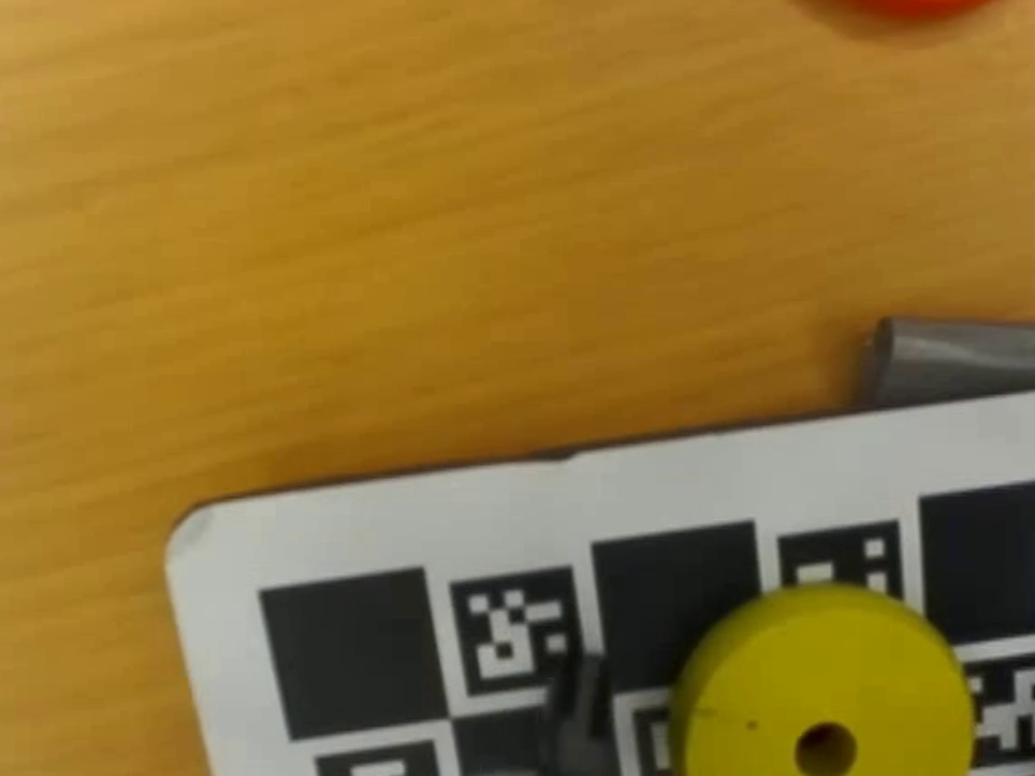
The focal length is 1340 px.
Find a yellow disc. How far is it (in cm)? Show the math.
Pixel: (773, 665)
Edge pixels: (669, 734), (975, 734)
Size in the image = 975 − 669 = 306 px
Actual size ≈ 3.7 cm
Distance from the camera = focal length × actual size ÷ size in the image = 1340 × 3.7 ÷ 306 = 16.2 cm
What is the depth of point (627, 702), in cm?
16.7
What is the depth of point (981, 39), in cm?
16.9
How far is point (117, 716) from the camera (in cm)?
18.1
